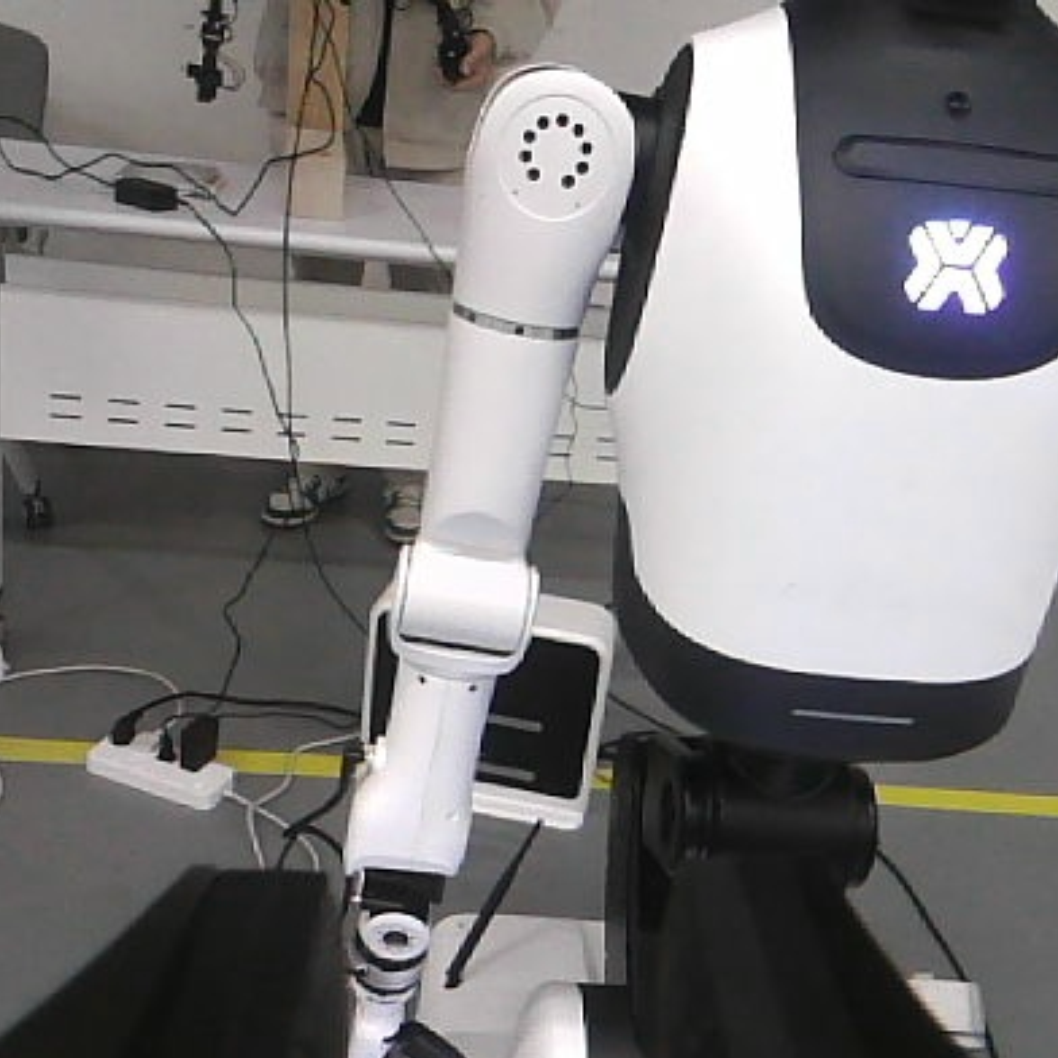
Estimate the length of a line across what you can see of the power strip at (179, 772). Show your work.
True size ≈ 21.5 cm
Opposite edges: (97, 745), (228, 788)
Apparent size = √((228 - 97)² + (788 - 745)²) = 138 px
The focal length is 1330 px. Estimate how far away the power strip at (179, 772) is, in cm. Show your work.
Distance from the camera = focal length · true size / apparent size = 1330 · 21.5 / 138 = 207.2 cm
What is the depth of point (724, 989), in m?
0.102
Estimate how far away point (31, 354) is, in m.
2.232
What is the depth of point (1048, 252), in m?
0.708
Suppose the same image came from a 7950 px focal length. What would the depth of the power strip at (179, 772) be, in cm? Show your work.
Distance from the camera = focal length · true size / apparent size = 7950 · 21.5 / 138 = 1238.6 cm
